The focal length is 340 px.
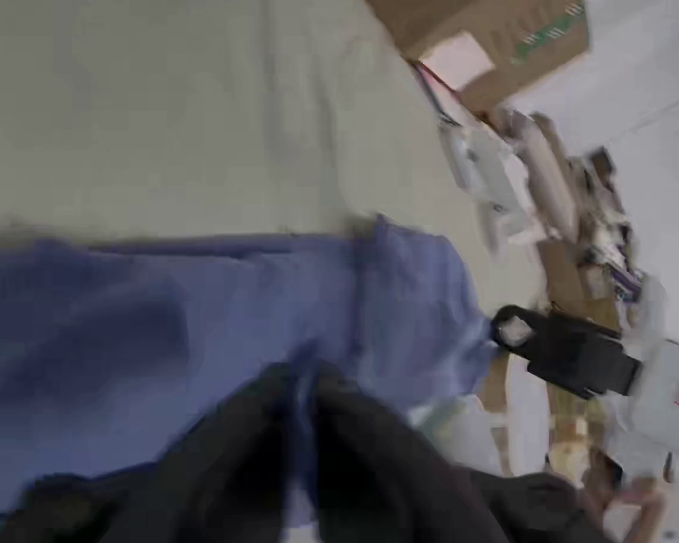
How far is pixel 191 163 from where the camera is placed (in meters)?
0.193

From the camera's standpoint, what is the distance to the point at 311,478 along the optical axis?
9.1 cm

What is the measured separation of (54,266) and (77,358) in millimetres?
43

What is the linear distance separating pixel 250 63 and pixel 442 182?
358mm

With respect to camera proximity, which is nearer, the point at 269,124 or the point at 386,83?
the point at 269,124

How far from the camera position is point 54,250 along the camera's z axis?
11.7cm

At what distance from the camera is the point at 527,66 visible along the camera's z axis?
766 millimetres

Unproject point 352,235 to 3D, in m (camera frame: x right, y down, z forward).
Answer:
(0.012, -0.031, 0.291)

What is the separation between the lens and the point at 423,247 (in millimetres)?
320

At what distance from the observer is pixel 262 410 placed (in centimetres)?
8.3

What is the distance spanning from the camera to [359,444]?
0.072 metres

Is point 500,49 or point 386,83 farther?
point 500,49

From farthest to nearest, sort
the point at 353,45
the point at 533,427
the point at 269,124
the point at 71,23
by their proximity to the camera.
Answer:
the point at 533,427
the point at 353,45
the point at 269,124
the point at 71,23

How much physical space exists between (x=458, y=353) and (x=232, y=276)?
0.735ft

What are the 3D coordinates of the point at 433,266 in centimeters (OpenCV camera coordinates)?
(9.0, -0.4, 31.8)

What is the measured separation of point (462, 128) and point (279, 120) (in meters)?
0.516

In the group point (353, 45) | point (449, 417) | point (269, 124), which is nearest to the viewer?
point (269, 124)

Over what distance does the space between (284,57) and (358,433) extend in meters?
0.350

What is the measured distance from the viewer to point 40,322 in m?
0.105

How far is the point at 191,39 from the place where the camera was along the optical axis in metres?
0.214

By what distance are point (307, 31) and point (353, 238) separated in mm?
292

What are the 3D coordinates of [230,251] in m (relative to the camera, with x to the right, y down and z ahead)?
(-0.067, -0.012, 0.200)

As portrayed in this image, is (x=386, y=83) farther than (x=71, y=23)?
Yes
